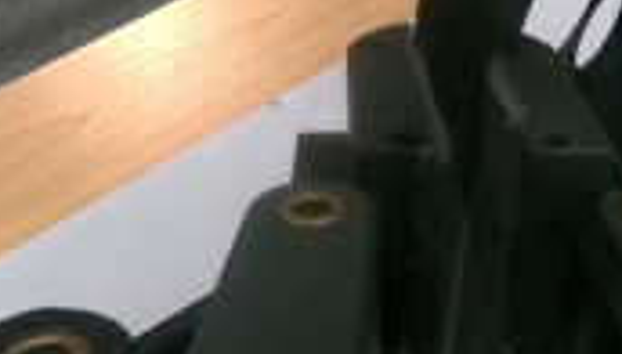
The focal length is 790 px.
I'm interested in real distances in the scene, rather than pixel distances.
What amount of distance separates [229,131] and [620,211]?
0.737 feet

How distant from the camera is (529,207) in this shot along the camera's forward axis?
8.5 cm

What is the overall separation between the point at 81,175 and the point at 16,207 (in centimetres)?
2.6

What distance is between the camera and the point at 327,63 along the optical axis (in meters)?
0.338

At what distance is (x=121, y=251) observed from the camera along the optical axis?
0.870 ft

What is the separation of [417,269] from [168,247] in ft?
0.601

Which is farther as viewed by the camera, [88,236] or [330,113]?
[330,113]

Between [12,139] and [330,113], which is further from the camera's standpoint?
[12,139]

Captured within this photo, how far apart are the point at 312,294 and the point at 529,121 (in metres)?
0.035

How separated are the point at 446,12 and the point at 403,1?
0.264 m

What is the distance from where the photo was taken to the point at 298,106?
0.296 metres

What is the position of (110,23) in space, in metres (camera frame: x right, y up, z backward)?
(-0.330, 0.257, -1.344)

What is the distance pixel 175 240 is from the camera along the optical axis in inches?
10.46

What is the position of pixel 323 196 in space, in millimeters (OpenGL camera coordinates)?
(2, -2, -83)

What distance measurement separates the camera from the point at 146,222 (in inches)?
10.67

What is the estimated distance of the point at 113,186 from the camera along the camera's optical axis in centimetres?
31.0

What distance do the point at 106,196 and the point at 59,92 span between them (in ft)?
0.276

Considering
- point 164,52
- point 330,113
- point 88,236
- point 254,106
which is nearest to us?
point 88,236

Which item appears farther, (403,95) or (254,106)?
(254,106)

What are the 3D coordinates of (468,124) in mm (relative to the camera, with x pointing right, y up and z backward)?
(21, 7, -102)

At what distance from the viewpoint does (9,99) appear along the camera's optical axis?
34.3 centimetres

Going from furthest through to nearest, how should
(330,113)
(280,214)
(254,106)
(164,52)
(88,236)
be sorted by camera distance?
(164,52)
(254,106)
(330,113)
(88,236)
(280,214)

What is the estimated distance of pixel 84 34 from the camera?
133.9cm
